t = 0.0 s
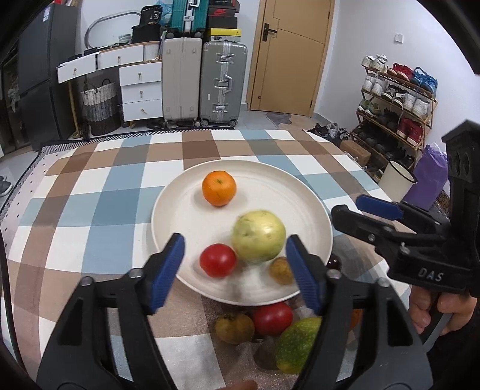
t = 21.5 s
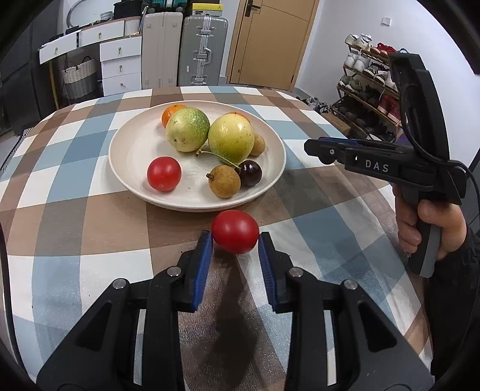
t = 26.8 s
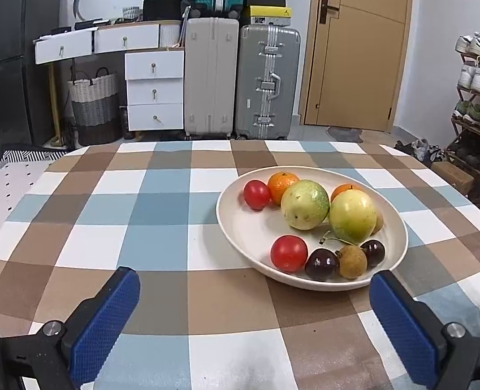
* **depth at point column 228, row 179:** 0.386 meters.
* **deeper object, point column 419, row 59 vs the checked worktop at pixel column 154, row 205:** Point column 419, row 59.
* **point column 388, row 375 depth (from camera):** 0.147 meters.
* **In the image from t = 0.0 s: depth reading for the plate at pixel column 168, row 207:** 0.207 meters.
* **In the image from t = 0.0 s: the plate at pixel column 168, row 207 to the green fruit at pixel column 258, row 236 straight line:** 0.115 meters.
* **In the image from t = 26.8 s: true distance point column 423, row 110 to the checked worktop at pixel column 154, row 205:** 2.401 meters.
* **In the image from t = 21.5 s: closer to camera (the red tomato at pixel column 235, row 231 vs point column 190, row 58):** The red tomato at pixel column 235, row 231.
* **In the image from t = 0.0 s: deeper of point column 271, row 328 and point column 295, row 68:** Point column 295, row 68.
